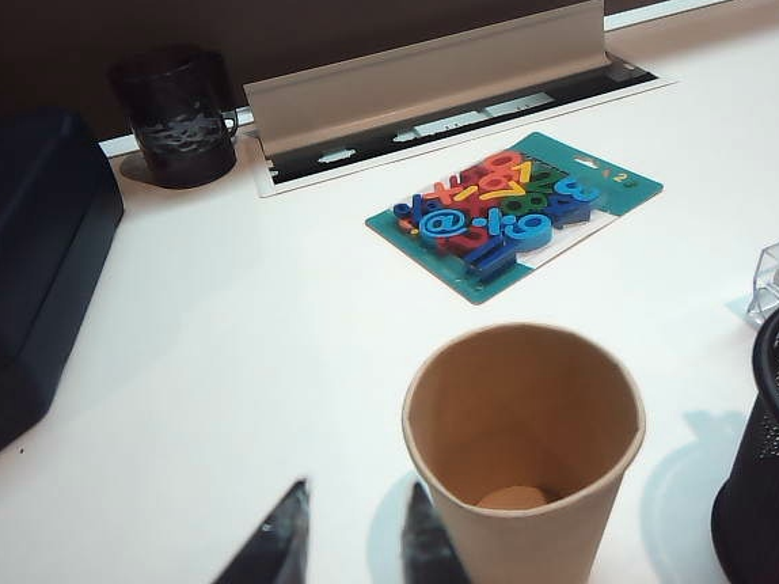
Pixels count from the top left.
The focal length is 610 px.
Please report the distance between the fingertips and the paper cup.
16.0 centimetres
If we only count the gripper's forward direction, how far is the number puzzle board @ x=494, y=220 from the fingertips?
31.2 centimetres
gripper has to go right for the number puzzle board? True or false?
true
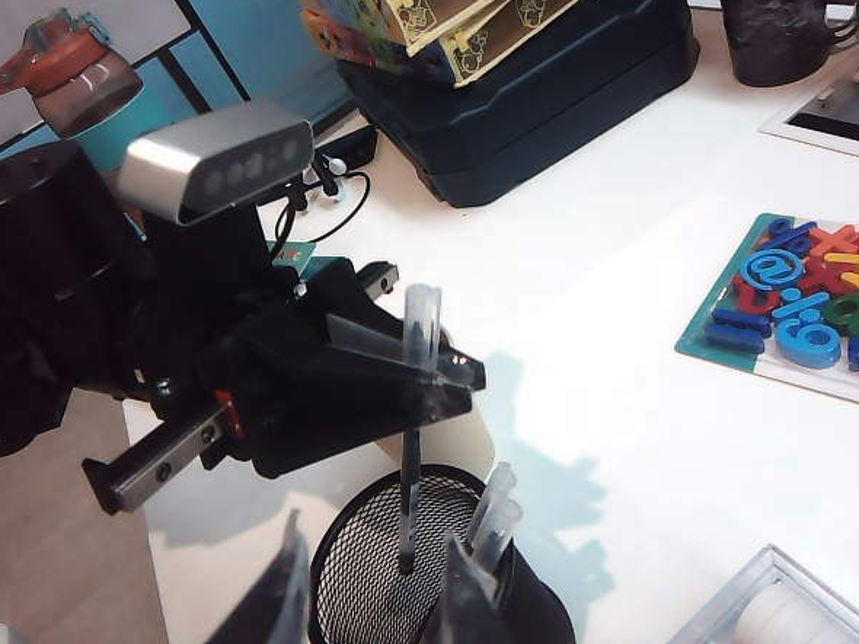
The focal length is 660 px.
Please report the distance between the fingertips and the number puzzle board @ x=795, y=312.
35.0 centimetres
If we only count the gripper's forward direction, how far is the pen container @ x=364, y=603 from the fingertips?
11.6 centimetres
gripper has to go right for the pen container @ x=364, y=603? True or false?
false
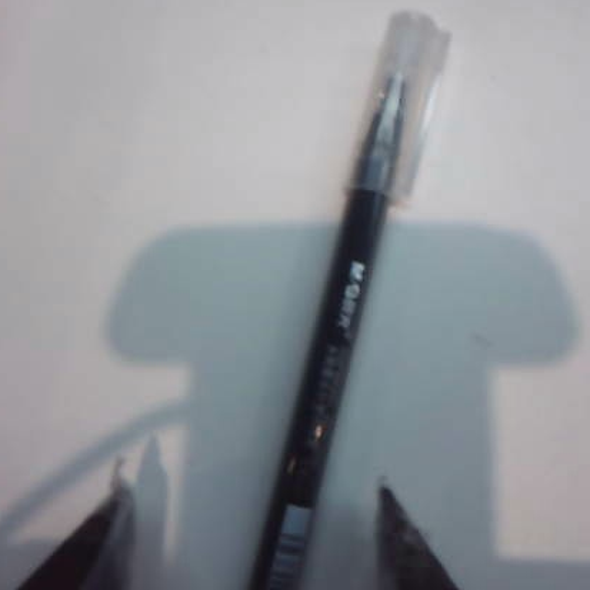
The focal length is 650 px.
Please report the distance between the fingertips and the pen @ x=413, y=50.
8.8 centimetres
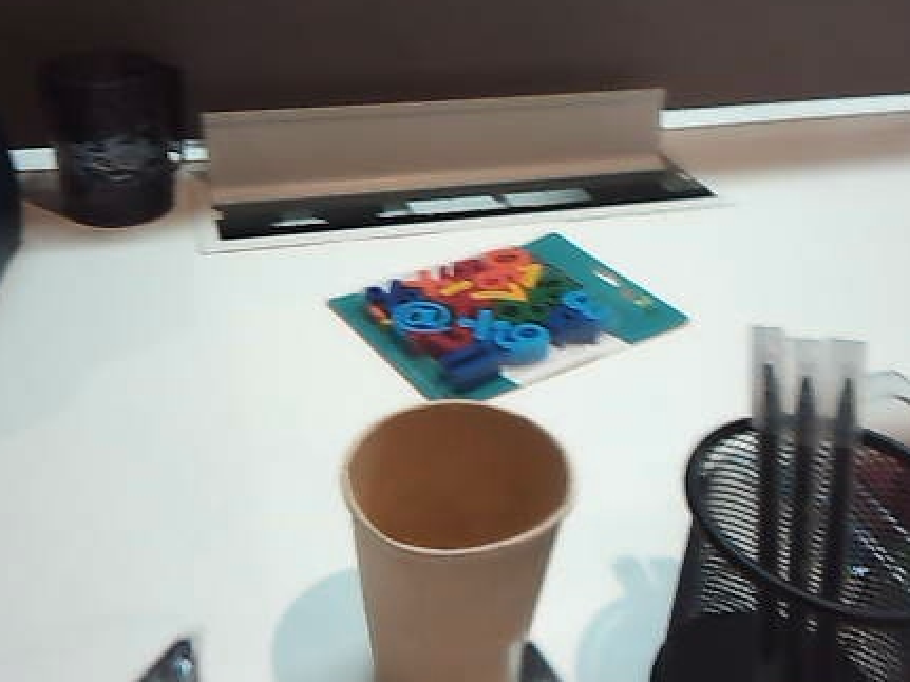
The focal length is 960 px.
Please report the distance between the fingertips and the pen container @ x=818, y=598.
20.6 centimetres
